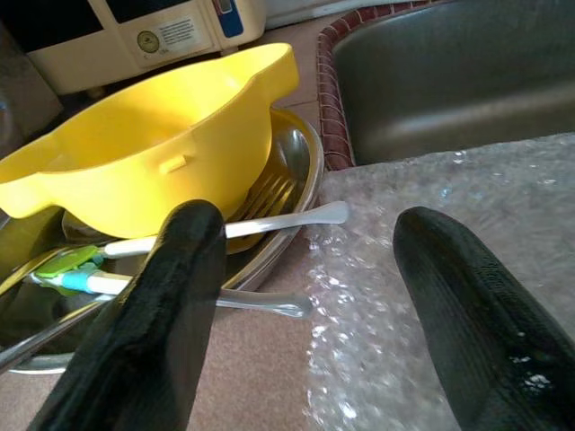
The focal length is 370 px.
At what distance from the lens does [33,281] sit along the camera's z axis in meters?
0.154

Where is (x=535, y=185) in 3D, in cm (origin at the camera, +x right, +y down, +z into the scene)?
(8.2, -1.0, 11.9)

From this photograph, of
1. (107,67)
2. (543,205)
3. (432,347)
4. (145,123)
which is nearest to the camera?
(432,347)

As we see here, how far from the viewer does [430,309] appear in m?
0.084

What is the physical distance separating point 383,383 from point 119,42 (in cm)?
35.9

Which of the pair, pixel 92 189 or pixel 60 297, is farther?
pixel 60 297

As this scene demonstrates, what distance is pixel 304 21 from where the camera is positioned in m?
0.407

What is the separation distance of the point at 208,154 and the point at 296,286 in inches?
2.32

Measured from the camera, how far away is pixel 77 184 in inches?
5.23

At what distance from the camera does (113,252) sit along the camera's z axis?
158 mm

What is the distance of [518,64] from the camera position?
40.4 cm

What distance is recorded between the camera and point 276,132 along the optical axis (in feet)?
0.596

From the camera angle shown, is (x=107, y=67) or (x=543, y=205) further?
(x=107, y=67)

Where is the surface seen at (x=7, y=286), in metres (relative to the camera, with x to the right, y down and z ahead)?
(-0.117, 0.030, 0.148)

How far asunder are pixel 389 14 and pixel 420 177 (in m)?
0.321

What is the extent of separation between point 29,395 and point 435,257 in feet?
0.519

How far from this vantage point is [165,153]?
0.126m

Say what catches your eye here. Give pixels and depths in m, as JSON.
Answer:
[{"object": "steel plate", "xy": [301, 171], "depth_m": 0.162}, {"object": "fork", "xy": [255, 206], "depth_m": 0.164}]
